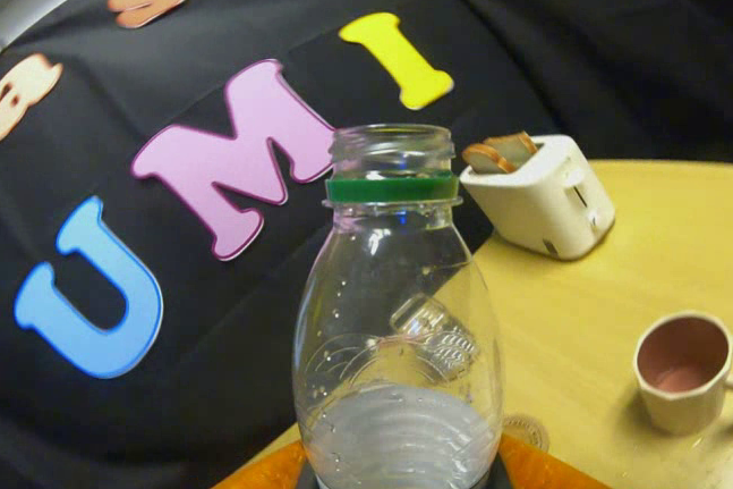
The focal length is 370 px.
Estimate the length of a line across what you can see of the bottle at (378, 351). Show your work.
Actual size ≈ 5.3 cm
Opposite edges: (293, 351), (497, 351)
Size in pixels = 497 − 293 = 204 px
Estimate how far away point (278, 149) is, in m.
0.62
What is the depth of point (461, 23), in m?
0.76
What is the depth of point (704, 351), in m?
0.23
